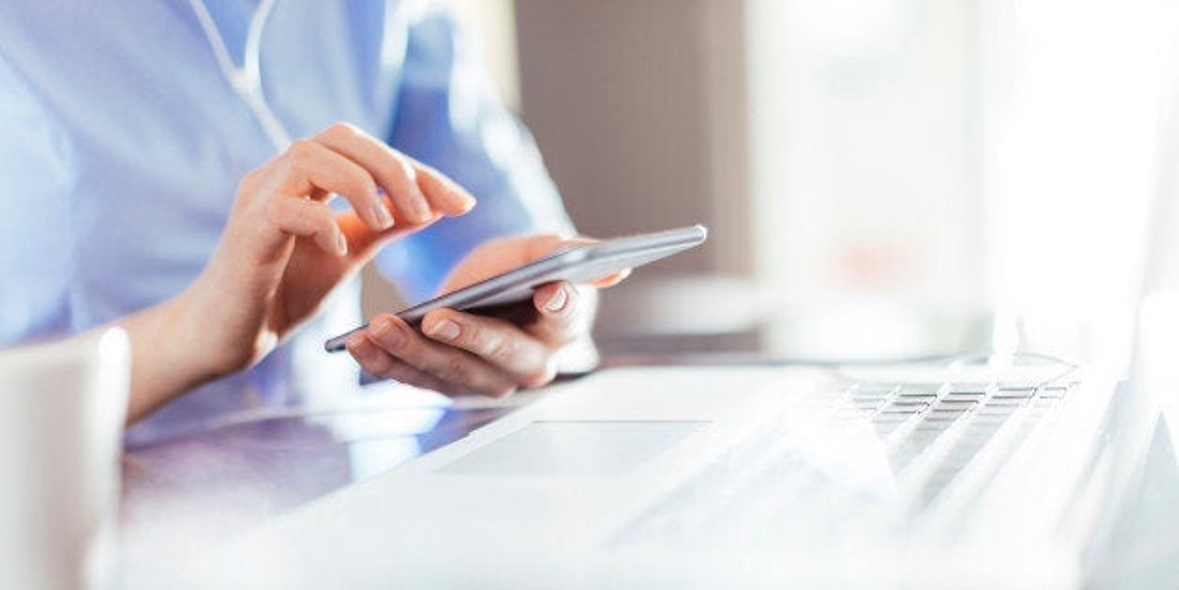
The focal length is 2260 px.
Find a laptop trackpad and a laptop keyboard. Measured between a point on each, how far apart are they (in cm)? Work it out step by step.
Laptop trackpad: pixel (573, 448), depth: about 82.0 cm
Laptop keyboard: pixel (849, 463), depth: about 75.7 cm
Offset in the image plane: about 9.3 cm
Depth offset = 82.0 - 75.7 = 6.3 cm
Distance = sqrt(offset in the image plane^2 + depth offset^2) = sqrt(9.3^2 + 6.3^2) = 11.2 cm
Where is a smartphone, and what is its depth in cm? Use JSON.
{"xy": [552, 271], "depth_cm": 86.9}
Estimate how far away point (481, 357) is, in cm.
97.7
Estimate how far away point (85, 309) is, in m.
1.083
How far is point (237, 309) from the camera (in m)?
0.972
